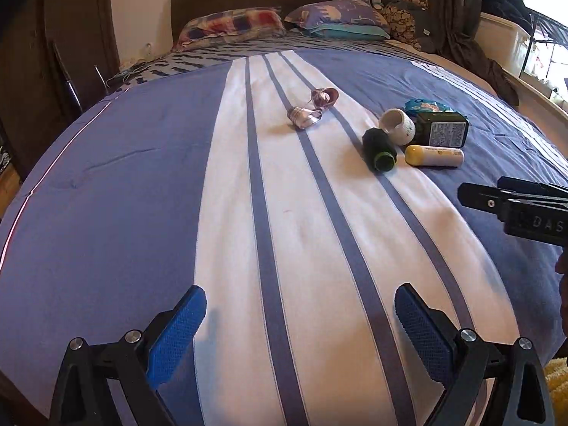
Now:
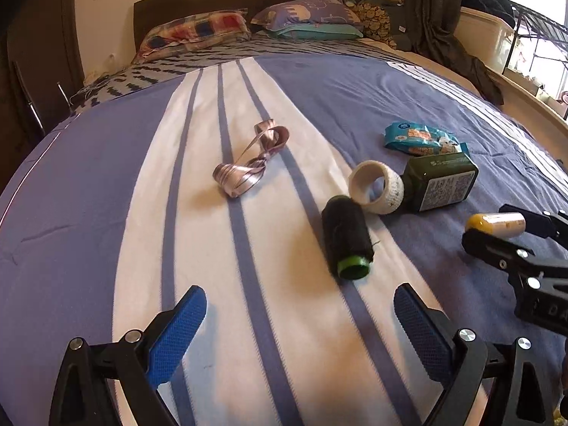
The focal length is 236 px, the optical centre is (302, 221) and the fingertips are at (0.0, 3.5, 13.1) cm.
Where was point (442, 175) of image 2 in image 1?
[440, 120]
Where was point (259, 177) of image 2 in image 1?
[318, 119]
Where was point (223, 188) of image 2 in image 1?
[294, 123]
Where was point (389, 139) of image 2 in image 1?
[407, 108]
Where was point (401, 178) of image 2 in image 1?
[413, 122]
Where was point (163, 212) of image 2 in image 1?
[245, 139]
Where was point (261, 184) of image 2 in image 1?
[319, 124]
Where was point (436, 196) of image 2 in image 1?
[439, 138]
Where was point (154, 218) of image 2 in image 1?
[237, 141]
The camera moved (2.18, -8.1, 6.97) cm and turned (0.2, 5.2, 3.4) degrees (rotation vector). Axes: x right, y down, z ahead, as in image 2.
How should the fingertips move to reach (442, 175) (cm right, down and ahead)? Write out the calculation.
Match in image 1: (440, 120)
Lens distortion: too large to triangulate
Estimated depth ≈ 14.7 cm
Right of the camera ≈ 10.1 cm
Down from the camera ≈ -3.4 cm
From the fingertips = (right, down, depth) − fingertips = (10.1, -3.4, 14.7) − (0.0, 3.5, 13.1) = (10.1, -6.9, 1.6) cm
Between the fingers? no
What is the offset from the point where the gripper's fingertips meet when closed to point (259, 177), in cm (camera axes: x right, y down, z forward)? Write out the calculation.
Match in image 1: (318, 119)
Lens distortion: too large to triangulate
Estimated depth ≈ 18.2 cm
Right of the camera = (x − centre x) × depth / focal length = (259 − 302) × 18.2 / 236 = -3.3 cm
Down from the camera = (y − centre y) × depth / focal length = (177 − 221) × 18.2 / 236 = -3.4 cm
From the fingertips = (right, down, depth) − fingertips = (-3.3, -3.4, 18.2) − (0.0, 3.5, 13.1) = (-3.3, -6.9, 5.1) cm
Between the fingers? no
